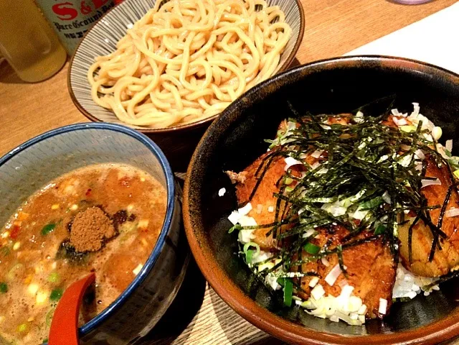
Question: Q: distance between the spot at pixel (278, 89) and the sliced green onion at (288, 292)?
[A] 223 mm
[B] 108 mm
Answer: B

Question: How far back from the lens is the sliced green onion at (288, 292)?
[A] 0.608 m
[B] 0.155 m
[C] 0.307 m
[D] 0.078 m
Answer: C

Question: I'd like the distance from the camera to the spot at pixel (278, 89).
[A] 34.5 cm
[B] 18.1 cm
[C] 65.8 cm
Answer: A

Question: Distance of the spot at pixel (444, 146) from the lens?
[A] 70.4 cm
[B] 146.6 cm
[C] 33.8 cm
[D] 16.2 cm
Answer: C

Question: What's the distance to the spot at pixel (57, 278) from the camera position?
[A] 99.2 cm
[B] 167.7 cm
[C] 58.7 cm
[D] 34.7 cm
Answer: D

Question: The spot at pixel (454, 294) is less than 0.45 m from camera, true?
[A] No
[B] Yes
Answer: B

